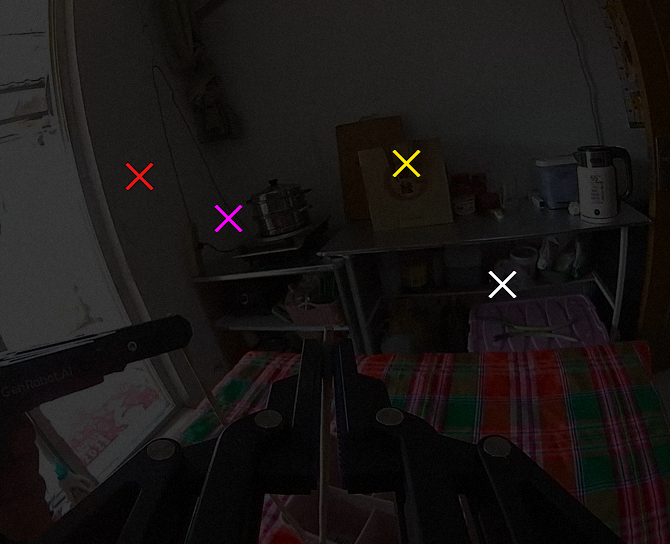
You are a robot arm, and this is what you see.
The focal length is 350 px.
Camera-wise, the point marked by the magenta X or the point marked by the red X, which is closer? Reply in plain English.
It's the point marked by the red X.
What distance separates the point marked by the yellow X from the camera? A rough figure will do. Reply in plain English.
Looks like 1.2 meters.
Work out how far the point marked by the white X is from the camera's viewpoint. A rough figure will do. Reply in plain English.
I'd estimate 1.3 meters.
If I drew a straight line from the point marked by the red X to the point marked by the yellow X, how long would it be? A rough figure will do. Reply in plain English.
Approximately 1.1 meters.
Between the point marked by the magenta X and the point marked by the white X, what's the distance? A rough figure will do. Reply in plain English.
Around 1.3 meters.
